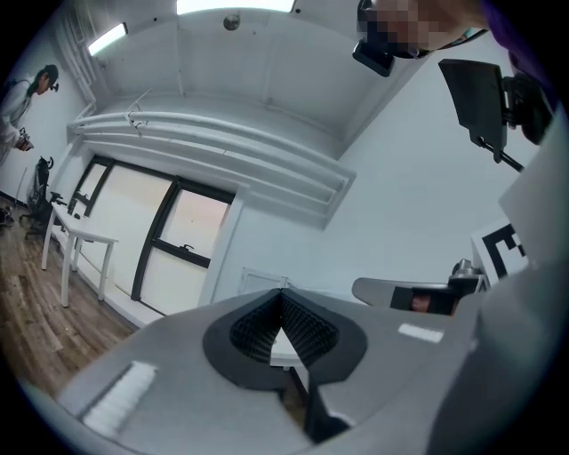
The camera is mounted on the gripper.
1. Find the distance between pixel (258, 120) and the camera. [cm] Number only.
156.6
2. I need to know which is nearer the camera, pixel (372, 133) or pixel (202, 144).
pixel (372, 133)
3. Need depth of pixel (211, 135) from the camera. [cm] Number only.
107.9
